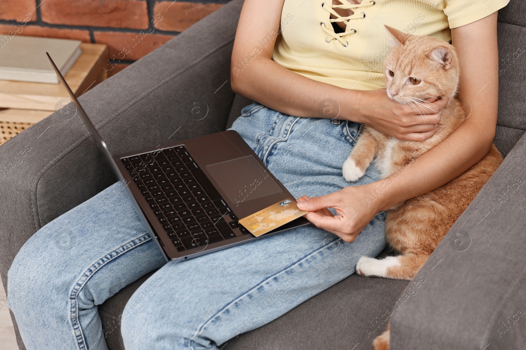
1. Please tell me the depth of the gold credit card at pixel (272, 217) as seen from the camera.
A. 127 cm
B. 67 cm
B. 67 cm
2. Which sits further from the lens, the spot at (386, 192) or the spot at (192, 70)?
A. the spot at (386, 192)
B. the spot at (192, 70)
B. the spot at (192, 70)
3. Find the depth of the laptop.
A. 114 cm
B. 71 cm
B. 71 cm
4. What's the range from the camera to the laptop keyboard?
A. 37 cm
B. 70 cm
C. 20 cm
B. 70 cm
